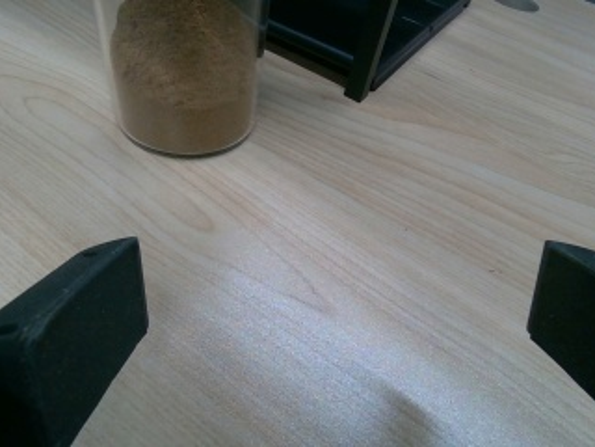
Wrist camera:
* **can see the table:** 1
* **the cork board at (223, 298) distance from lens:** not in view
